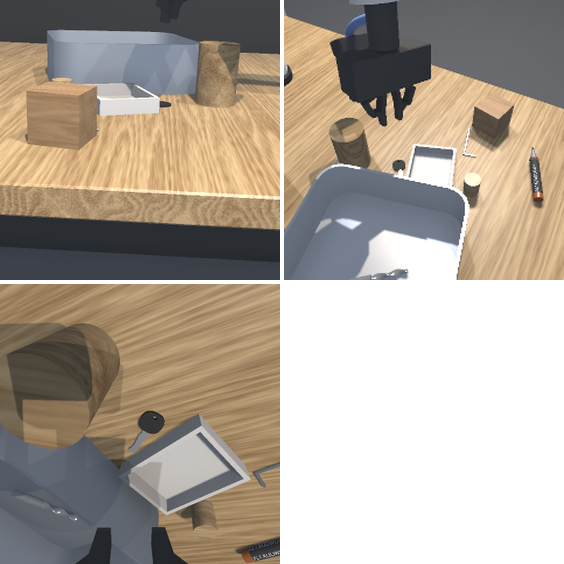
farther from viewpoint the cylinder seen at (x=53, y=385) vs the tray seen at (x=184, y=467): The tray.
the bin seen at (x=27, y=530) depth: 344 millimeters.
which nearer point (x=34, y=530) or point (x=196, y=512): Point (x=196, y=512).
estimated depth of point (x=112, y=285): 153 millimeters.
